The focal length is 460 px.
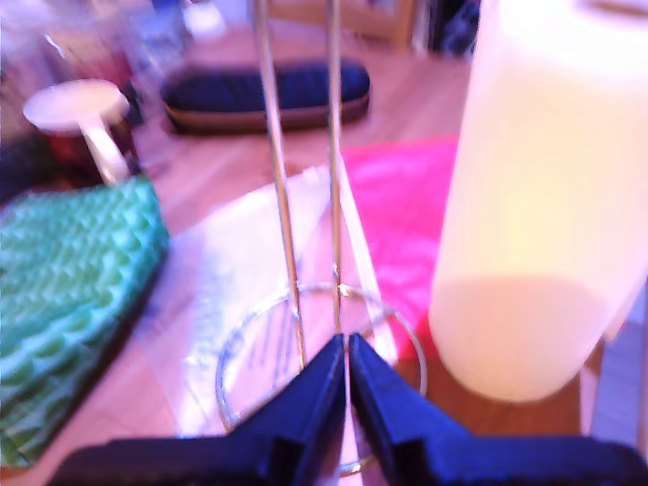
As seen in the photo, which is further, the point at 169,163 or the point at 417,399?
the point at 169,163

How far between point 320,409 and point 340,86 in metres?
0.480

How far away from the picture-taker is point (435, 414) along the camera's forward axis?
0.086 metres

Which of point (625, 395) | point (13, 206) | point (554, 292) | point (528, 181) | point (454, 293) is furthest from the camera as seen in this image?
point (13, 206)

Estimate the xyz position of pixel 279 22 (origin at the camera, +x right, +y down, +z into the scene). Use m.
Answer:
(-0.095, -0.421, 0.859)

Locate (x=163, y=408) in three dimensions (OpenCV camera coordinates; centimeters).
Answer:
(-10.4, 9.9, 28.5)

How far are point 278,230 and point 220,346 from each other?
12.2 cm

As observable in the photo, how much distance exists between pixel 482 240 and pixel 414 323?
0.414 feet

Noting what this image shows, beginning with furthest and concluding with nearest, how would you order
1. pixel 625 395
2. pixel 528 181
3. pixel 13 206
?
pixel 13 206
pixel 625 395
pixel 528 181

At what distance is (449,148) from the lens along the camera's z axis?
1.589ft

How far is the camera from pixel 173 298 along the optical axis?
1.139ft

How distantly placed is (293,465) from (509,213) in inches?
6.09

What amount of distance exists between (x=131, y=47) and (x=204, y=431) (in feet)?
1.392

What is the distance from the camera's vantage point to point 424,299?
34.0cm

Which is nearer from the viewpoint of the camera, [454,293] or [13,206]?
[454,293]

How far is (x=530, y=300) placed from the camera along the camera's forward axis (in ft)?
0.701

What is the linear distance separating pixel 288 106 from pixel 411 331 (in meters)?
0.305

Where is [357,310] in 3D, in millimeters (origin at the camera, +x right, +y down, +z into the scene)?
(20, 45, 335)

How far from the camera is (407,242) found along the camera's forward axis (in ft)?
1.258

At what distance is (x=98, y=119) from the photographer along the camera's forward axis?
399 mm

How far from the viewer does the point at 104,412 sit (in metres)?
0.285

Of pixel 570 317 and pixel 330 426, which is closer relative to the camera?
pixel 330 426

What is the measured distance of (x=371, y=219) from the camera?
1.338 ft
